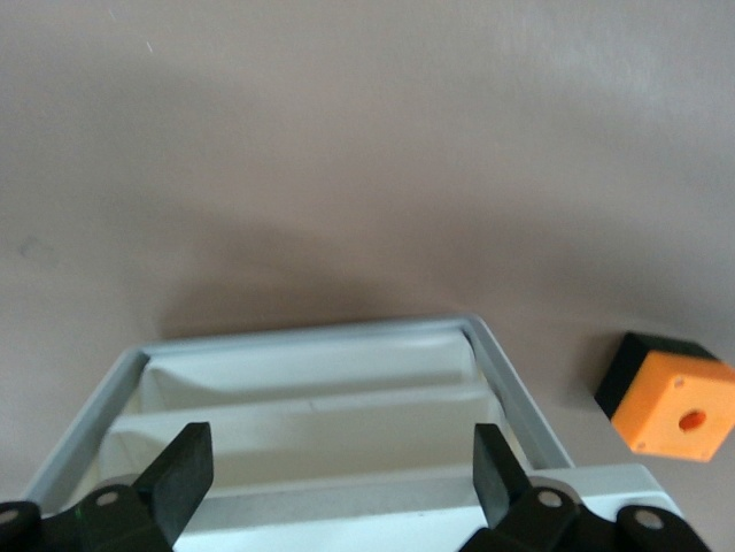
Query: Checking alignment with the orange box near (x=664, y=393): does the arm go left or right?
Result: right
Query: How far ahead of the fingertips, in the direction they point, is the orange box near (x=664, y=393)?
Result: about 168 mm
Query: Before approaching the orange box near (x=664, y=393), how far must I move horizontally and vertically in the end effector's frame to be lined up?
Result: 232 mm right, 38 mm down
